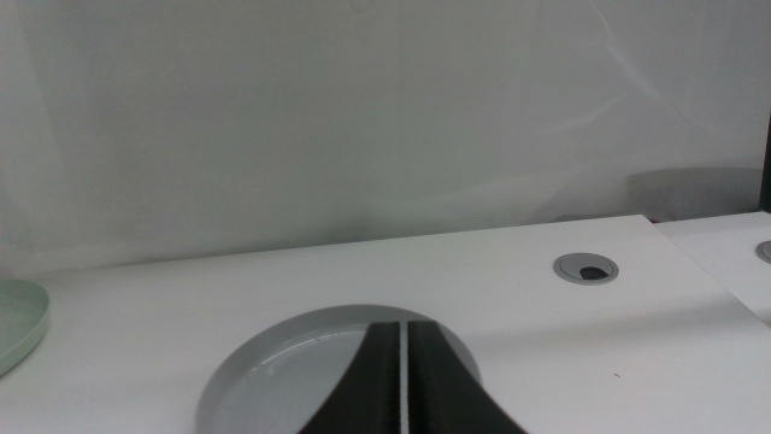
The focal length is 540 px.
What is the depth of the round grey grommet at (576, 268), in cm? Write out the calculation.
Actual size ≈ 5.8 cm
Edge pixels: (553, 268), (617, 268)
Size in pixels = 617 - 553 = 64 px
Distance from the camera = focal length × actual size / size in pixels = 540 × 5.8 / 64 = 48.9 cm
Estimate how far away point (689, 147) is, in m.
0.663
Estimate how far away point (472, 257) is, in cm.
55.1
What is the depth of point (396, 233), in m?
0.637
